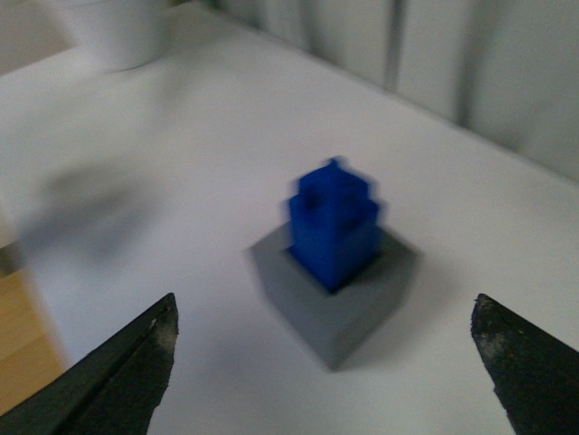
Point (187, 271) lies at roughly 0.354 meters from the camera.
The z-distance from the camera to point (564, 291) is 0.312 meters.
Between point (365, 283) and point (128, 375), the object deeper in the scene is point (365, 283).
Between point (330, 270) and point (374, 407), the greater distance from the camera belongs to point (374, 407).
From point (163, 159) to point (564, 291) it is 0.460 meters.
